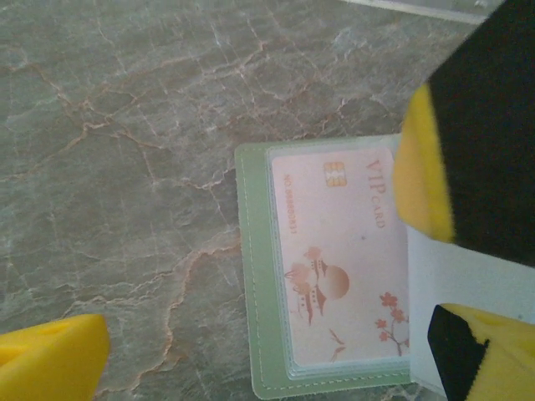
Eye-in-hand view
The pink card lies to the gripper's right.
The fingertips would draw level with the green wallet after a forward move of 3.9 centimeters.
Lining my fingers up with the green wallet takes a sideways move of 0.7 centimeters left.
